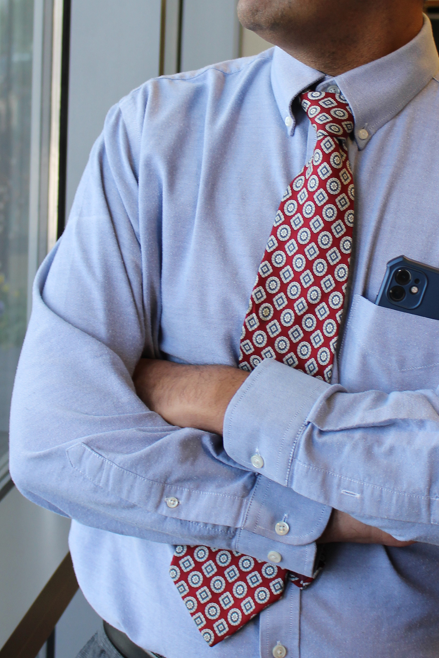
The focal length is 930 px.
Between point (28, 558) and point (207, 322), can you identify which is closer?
point (207, 322)

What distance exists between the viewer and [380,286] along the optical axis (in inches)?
44.2

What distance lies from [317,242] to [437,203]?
163 mm

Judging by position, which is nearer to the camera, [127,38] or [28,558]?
[28,558]

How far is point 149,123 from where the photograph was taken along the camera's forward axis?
1.19 m

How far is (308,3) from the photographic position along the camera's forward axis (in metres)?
1.12

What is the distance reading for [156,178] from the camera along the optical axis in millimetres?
1170

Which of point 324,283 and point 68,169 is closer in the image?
point 324,283

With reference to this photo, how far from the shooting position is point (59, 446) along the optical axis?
107cm

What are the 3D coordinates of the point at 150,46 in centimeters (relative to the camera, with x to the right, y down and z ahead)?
(-14, -56, 180)

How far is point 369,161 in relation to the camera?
45.5 inches

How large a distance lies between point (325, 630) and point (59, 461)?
0.36m

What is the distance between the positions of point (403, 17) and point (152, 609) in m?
0.83

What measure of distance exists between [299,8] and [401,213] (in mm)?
288

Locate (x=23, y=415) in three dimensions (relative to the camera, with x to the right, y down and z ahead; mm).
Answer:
(-223, 96, 1100)

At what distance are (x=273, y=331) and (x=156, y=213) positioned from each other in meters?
0.21

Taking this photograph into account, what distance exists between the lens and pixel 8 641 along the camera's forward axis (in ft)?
4.12

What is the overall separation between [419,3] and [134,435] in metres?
0.71

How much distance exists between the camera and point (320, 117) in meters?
1.14

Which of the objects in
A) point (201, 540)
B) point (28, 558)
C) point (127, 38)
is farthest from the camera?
point (127, 38)

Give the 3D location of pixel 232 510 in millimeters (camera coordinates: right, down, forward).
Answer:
(16, 198, 1059)

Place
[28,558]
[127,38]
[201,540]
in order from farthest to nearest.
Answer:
[127,38]
[28,558]
[201,540]

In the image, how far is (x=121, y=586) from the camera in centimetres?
122
